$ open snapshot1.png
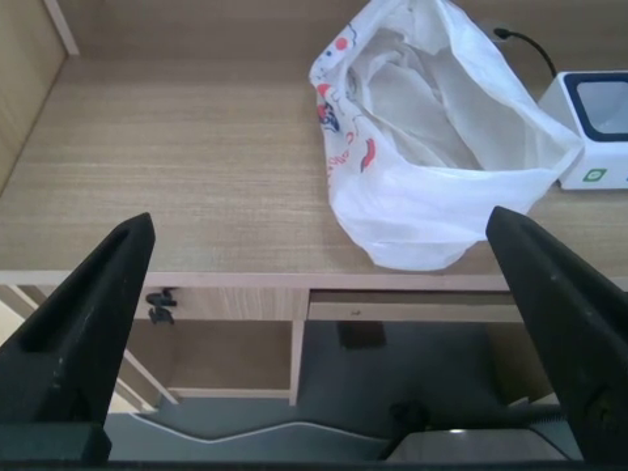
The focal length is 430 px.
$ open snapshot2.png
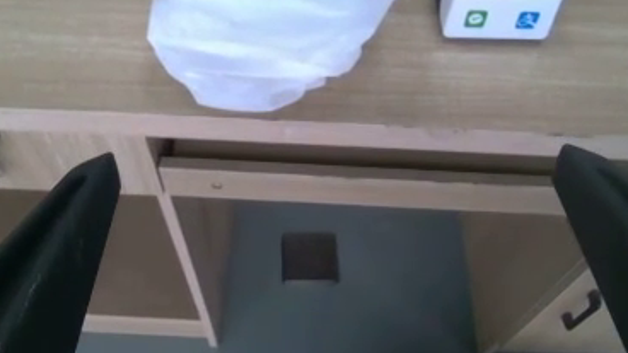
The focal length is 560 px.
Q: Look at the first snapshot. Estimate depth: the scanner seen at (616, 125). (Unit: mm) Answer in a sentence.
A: Relative to the camera, the scanner seen at (616, 125) sits at a depth of 435 mm.
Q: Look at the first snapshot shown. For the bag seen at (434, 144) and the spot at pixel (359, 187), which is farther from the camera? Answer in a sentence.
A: Of the bag seen at (434, 144) and the spot at pixel (359, 187), the more distant from the viewpoint is the bag seen at (434, 144).
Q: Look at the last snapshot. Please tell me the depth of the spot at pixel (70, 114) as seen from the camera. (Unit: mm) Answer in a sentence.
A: Looking through the camera, the spot at pixel (70, 114) is about 428 mm away.
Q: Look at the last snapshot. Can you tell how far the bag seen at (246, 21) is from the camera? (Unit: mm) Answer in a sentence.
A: From the lens, the bag seen at (246, 21) is about 370 mm away.
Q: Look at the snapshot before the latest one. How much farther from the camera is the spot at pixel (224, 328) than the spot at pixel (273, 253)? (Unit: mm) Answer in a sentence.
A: Relative to the camera, the spot at pixel (224, 328) is deeper than the spot at pixel (273, 253) by 545 mm.
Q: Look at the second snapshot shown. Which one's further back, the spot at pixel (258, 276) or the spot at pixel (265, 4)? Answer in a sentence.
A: Ranking the spot at pixel (258, 276) and the spot at pixel (265, 4) by depth, the farther comes out as the spot at pixel (258, 276).
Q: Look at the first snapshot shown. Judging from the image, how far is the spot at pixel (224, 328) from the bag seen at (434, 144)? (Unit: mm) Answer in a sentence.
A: A straight line from the spot at pixel (224, 328) to the bag seen at (434, 144) would be 643 mm long.
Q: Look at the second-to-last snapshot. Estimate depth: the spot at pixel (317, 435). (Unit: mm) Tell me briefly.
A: The depth of the spot at pixel (317, 435) is 949 mm.
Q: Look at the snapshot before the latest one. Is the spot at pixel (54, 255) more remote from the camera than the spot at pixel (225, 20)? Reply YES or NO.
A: NO.
